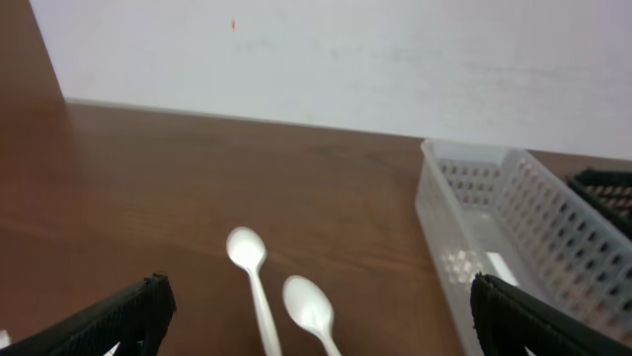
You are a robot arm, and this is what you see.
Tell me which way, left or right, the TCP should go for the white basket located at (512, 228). right
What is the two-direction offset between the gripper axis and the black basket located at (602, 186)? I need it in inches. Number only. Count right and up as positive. +12.5, -3.6
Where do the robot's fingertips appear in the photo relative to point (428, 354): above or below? above
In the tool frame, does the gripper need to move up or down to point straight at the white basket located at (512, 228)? down
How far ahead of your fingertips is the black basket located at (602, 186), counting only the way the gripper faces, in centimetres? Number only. 24.4
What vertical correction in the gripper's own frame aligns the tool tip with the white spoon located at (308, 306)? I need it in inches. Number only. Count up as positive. -5.9
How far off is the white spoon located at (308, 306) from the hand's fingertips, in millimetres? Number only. 199
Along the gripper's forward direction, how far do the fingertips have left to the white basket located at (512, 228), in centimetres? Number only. 23.9
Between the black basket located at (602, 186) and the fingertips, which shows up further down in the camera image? the fingertips
